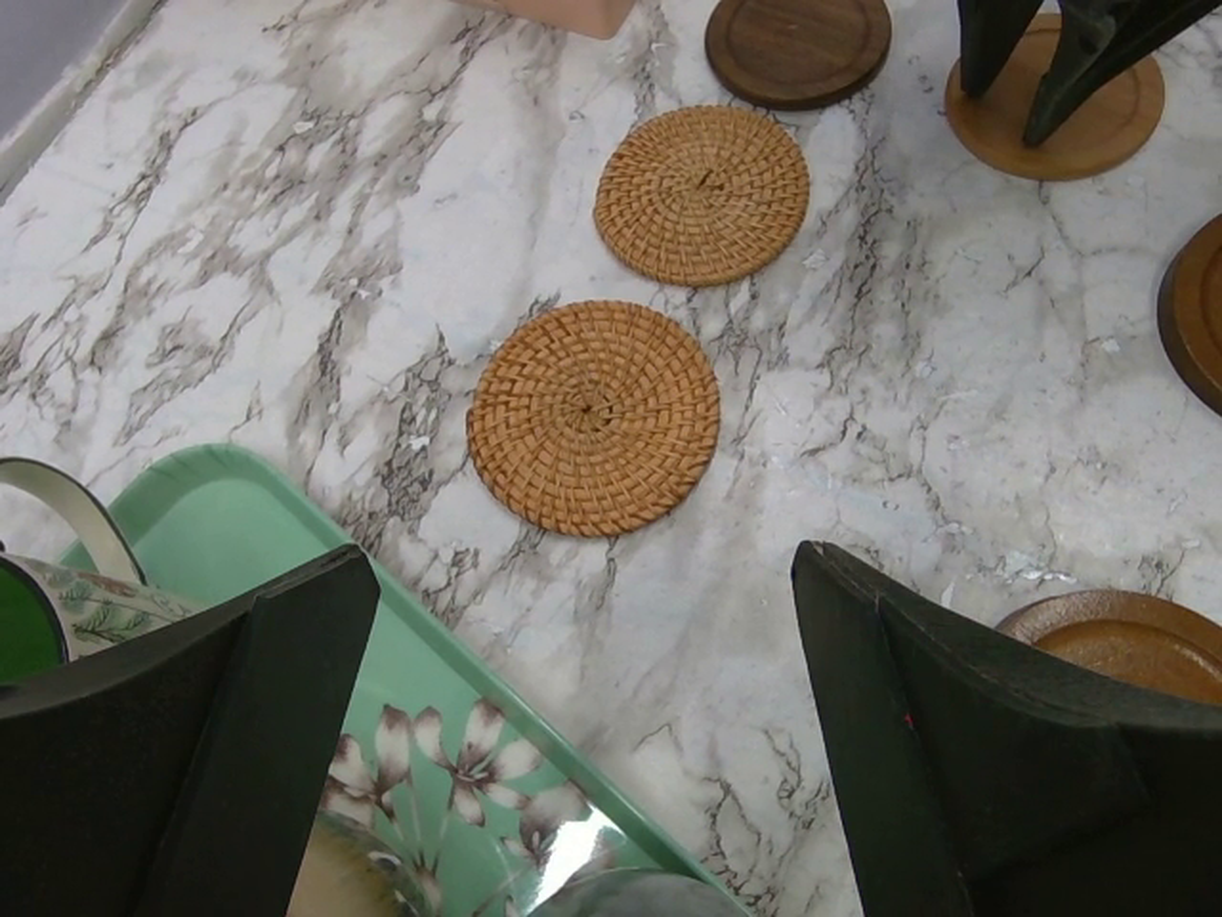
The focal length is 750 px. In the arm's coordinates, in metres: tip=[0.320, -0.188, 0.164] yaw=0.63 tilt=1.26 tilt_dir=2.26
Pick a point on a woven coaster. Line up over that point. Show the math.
Woven coaster: at (596, 411)
Spot straight below the gripper: (661, 659)
Offset right in the image ≈ -0.024 m
Offset up in the image ≈ 0.101 m
Image right, in the arm's axes = (cos(yaw), sin(yaw)) = (cos(0.63), sin(0.63)) = (0.808, 0.589)
Image up, in the arm's axes = (-sin(yaw), cos(yaw)) = (-0.589, 0.808)
Move = offset right · image right + offset up · image up = -0.024 · (0.808, 0.589) + 0.101 · (-0.589, 0.808) = (-0.079, 0.067) m
Target = tip + move = (0.320, -0.188) + (-0.079, 0.067) = (0.241, -0.121) m
Length of the move = √((-0.079)² + 0.067²) = 0.104 m
Lined up already (within 0.02 m)? 0.104 ≥ 0.02, so no
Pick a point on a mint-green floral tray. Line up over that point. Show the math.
Mint-green floral tray: at (489, 807)
Spot straight below the gripper: (661, 659)
Offset right in the image ≈ -0.064 m
Offset up in the image ≈ -0.052 m
Image right, in the arm's axes = (cos(yaw), sin(yaw)) = (cos(0.63), sin(0.63)) = (0.808, 0.589)
Image up, in the arm's axes = (-sin(yaw), cos(yaw)) = (-0.589, 0.808)
Move = offset right · image right + offset up · image up = -0.064 · (0.808, 0.589) + (-0.052) · (-0.589, 0.808) = (-0.021, -0.080) m
Target = tip + move = (0.320, -0.188) + (-0.021, -0.080) = (0.299, -0.268) m
Length of the move = √((-0.021)² + (-0.080)²) = 0.083 m
Lined up already (within 0.02 m)? 0.083 ≥ 0.02, so no
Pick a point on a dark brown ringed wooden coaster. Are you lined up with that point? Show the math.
Dark brown ringed wooden coaster: at (1142, 640)
Spot straight below the gripper: (661, 659)
Offset right in the image ≈ 0.167 m
Offset up in the image ≈ 0.000 m
Image right, in the arm's axes = (cos(yaw), sin(yaw)) = (cos(0.63), sin(0.63)) = (0.808, 0.589)
Image up, in the arm's axes = (-sin(yaw), cos(yaw)) = (-0.589, 0.808)
Move = offset right · image right + offset up · image up = 0.167 · (0.808, 0.589) + 0.000 · (-0.589, 0.808) = (0.135, 0.098) m
Target = tip + move = (0.320, -0.188) + (0.135, 0.098) = (0.455, -0.090) m
Length of the move = √(0.135² + 0.098²) = 0.167 m
Lined up (within 0.02 m)? 0.167 ≥ 0.02, so no
